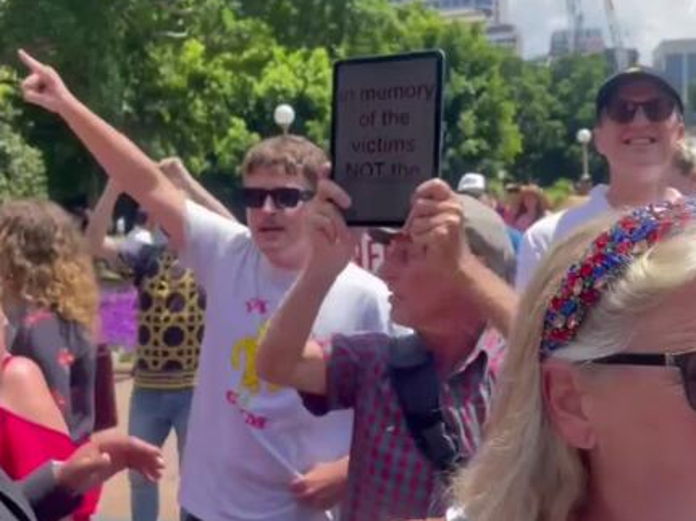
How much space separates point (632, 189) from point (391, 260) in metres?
1.57

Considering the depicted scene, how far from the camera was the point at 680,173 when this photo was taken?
4.86 m

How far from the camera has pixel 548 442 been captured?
2.06 metres

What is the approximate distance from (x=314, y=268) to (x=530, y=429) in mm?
1286

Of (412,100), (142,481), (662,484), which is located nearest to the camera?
(662,484)

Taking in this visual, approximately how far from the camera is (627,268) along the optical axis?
6.43ft

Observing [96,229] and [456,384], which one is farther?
[96,229]

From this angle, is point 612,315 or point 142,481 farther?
point 142,481

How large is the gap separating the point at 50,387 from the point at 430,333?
1905 millimetres

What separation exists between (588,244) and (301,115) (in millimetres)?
39723

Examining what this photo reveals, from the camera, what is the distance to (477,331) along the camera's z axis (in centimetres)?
317

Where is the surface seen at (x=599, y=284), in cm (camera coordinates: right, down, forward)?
(34, 3, 197)

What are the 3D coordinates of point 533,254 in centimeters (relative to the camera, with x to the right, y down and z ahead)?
(61, -2, 475)

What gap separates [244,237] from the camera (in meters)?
4.31

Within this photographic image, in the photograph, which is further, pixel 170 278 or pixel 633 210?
pixel 170 278

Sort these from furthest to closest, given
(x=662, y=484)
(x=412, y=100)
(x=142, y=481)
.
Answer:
1. (x=142, y=481)
2. (x=412, y=100)
3. (x=662, y=484)

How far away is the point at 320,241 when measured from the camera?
324 cm

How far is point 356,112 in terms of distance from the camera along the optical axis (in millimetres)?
3149

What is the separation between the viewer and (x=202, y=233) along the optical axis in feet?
14.1

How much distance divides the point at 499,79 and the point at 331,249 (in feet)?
201

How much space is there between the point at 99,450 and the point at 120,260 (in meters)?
4.37

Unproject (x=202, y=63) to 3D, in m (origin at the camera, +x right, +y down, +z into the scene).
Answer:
(-2.64, -3.57, 26.28)

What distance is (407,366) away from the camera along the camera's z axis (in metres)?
3.14
